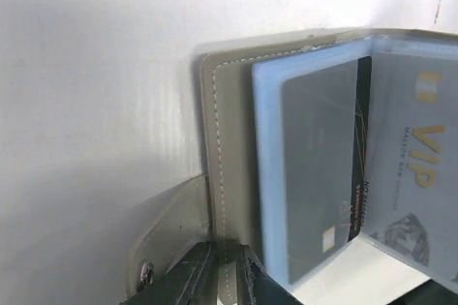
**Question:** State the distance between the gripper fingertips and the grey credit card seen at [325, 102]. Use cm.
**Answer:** 6.8 centimeters

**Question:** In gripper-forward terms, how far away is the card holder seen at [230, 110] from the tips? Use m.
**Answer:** 0.024 meters

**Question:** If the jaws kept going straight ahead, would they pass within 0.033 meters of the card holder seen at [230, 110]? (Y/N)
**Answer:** N

